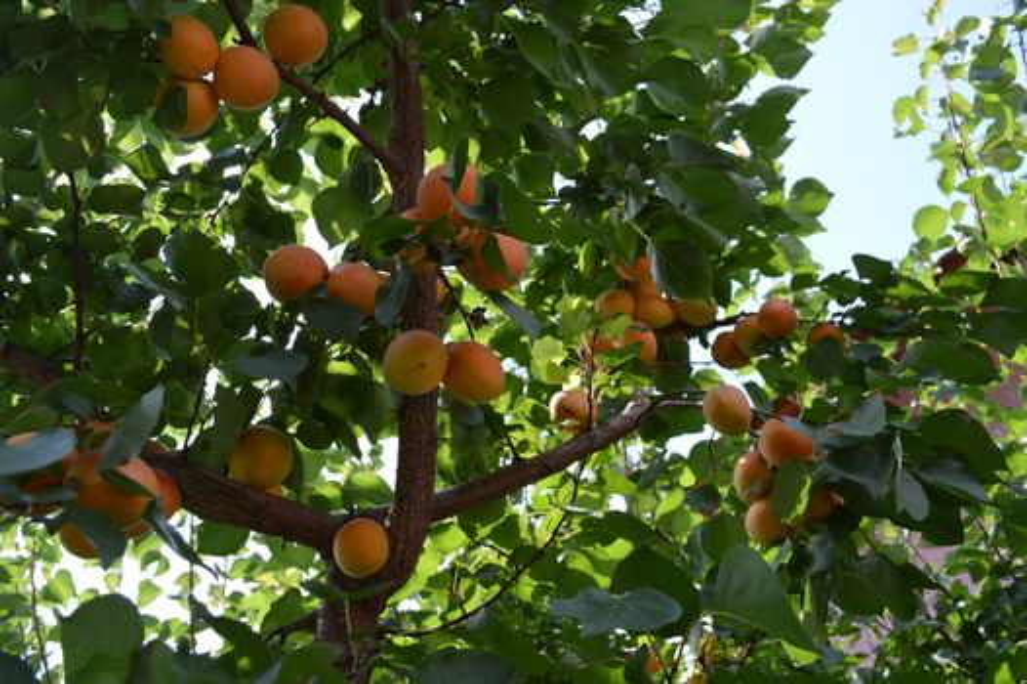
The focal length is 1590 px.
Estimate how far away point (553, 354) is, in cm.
134.7
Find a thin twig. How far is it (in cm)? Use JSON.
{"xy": [77, 274], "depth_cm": 119.4}
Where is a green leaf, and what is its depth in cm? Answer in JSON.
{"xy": [617, 610], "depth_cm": 90.6}
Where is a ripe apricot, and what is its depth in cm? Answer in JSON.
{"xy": [116, 495], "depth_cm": 89.1}
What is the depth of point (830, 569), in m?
1.17
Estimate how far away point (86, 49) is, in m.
1.12
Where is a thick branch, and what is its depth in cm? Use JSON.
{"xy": [537, 466], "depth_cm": 125.8}
